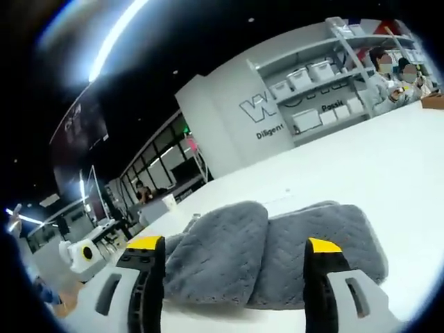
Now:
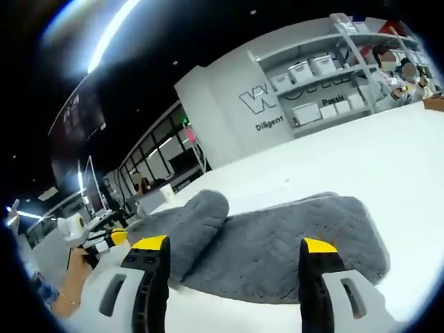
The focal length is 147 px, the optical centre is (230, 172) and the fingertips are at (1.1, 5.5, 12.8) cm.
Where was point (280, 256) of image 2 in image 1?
[282, 265]
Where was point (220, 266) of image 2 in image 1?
[222, 275]
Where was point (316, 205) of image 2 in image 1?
[316, 215]
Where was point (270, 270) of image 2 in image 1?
[272, 279]
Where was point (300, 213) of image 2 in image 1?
[301, 223]
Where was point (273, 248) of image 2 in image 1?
[275, 256]
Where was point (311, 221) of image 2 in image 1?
[311, 231]
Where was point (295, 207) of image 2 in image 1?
[296, 217]
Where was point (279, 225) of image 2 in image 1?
[281, 234]
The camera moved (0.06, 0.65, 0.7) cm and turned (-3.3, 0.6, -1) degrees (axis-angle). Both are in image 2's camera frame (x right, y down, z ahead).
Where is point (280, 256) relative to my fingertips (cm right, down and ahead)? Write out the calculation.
Match in image 1: (282, 265)
Lens distortion: too large to triangulate
Depth by eye: about 15.2 cm
Right of the camera: about 6.2 cm
Down from the camera: about 10.4 cm
Offset = (right, down, depth) - fingertips = (6.2, 10.4, 15.2) - (1.1, 5.5, 12.8) = (5.1, 4.9, 2.4) cm
Between the fingers? no
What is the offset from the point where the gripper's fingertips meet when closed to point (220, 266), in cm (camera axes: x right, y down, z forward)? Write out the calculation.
Match in image 1: (222, 275)
Lens distortion: too large to triangulate
Depth by eye: about 17.8 cm
Right of the camera: about -1.4 cm
Down from the camera: about 13.4 cm
Offset = (right, down, depth) - fingertips = (-1.4, 13.4, 17.8) - (1.1, 5.5, 12.8) = (-2.5, 7.9, 5.0) cm
Between the fingers? no
